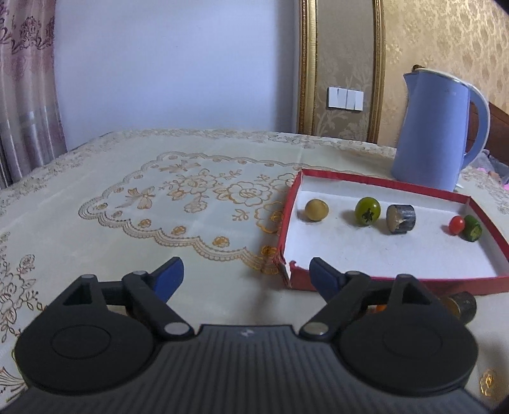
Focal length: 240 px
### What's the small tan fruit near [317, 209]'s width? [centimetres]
2.9 centimetres

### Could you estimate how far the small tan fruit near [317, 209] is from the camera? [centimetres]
26.6 centimetres

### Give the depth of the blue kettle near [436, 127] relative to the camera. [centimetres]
30.0 centimetres

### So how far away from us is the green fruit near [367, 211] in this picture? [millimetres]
252 millimetres

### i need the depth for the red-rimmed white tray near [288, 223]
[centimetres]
23.2 centimetres

